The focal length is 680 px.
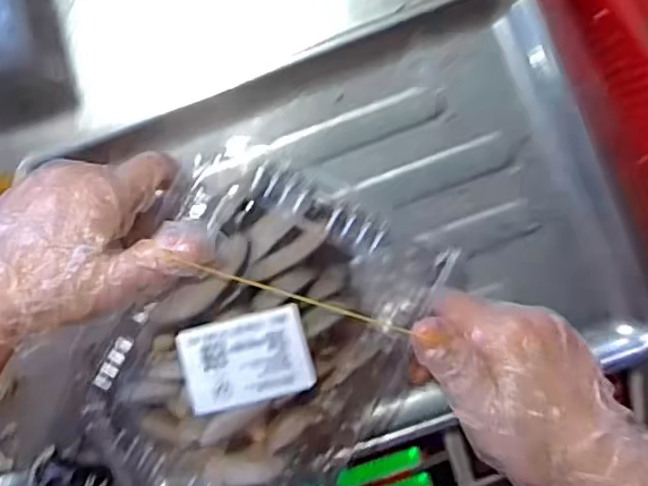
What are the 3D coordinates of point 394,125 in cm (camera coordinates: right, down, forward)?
(4.0, -7.3, 41.4)

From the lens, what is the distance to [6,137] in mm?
527

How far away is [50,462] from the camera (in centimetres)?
52.6

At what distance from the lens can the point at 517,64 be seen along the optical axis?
40.9cm

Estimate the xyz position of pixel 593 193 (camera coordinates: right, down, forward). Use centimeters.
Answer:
(15.5, -3.2, 42.1)

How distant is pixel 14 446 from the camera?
1.758 ft

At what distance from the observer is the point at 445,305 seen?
368 millimetres

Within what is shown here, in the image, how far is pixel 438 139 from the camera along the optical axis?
16.45 inches

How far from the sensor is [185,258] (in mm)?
316

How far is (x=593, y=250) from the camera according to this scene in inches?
16.86

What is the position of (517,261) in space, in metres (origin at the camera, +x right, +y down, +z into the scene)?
(0.113, 0.009, 0.429)

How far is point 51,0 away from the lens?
0.510 meters
